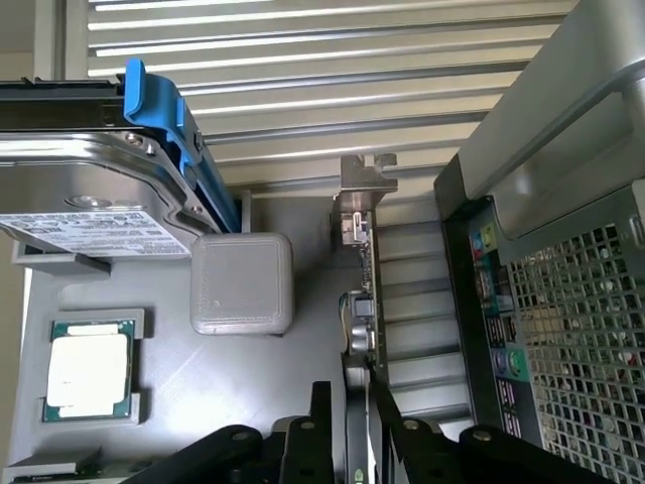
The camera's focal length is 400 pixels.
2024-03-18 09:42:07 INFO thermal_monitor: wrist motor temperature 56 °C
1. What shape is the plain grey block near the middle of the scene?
Square with rounded corners
2. How distant is the hard drive @ (91, 192) from the pale grey square block @ (242, 282)? Reply in plain English.
My estimate is 67 millimetres.
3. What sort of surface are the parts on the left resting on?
A flat grey surface
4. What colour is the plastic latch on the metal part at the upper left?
Blue
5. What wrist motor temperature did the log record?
The log recorded a wrist motor temperature of 56 °C.
